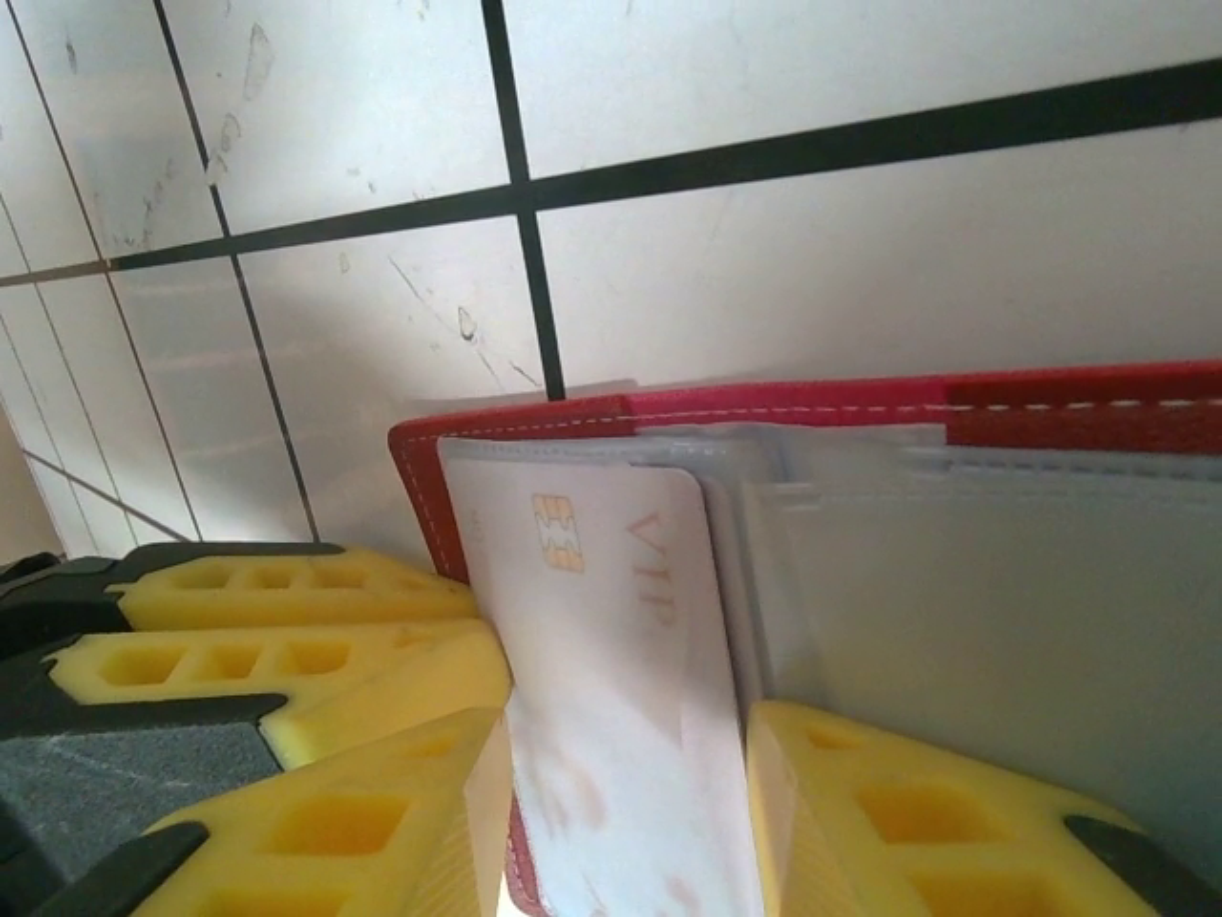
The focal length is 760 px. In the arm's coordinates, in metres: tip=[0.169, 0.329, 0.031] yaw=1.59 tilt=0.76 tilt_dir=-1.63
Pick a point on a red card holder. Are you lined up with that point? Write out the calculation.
Red card holder: at (1159, 405)
Spot straight below the gripper: (681, 701)
Gap right in the image ~ 0.042 m
Gap up in the image ~ 0.048 m
Image right, in the arm's axes = (cos(yaw), sin(yaw)) = (cos(1.59), sin(1.59)) = (-0.019, 1.000)
Image up, in the arm's axes = (-sin(yaw), cos(yaw)) = (-1.000, -0.019)
Move = gap right * image right + gap up * image up = 0.042 * (-0.019, 1.000) + 0.048 * (-1.000, -0.019) = (-0.049, 0.041) m
Goal = tip + move = (0.169, 0.329) + (-0.049, 0.041) = (0.120, 0.370) m
Distance to move = sqrt((-0.049)**2 + 0.041**2) = 0.064 m
Lined up (within 0.02 m)? 0.064 >= 0.02, so no
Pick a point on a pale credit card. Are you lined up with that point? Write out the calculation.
Pale credit card: at (587, 558)
Spot straight below the gripper: (681, 701)
Gap right in the image ~ -0.018 m
Gap up in the image ~ 0.014 m
Image right, in the arm's axes = (cos(yaw), sin(yaw)) = (cos(1.59), sin(1.59)) = (-0.019, 1.000)
Image up, in the arm's axes = (-sin(yaw), cos(yaw)) = (-1.000, -0.019)
Move = gap right * image right + gap up * image up = -0.018 * (-0.019, 1.000) + 0.014 * (-1.000, -0.019) = (-0.014, -0.018) m
Goal = tip + move = (0.169, 0.329) + (-0.014, -0.018) = (0.155, 0.311) m
Distance to move = sqrt((-0.014)**2 + (-0.018)**2) = 0.023 m
Lined up (within 0.02 m)? 0.023 >= 0.02, so no
